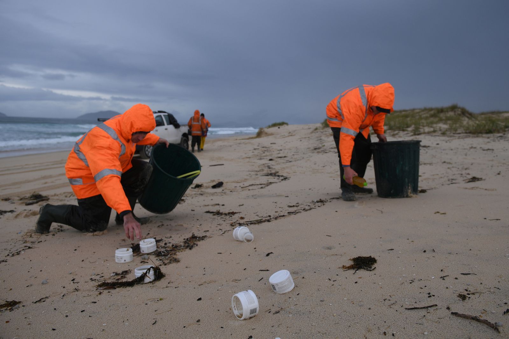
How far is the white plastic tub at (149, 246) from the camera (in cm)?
324.0
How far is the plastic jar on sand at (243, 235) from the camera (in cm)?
335.2
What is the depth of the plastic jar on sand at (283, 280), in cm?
229.3
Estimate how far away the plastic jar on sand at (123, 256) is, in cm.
306.2
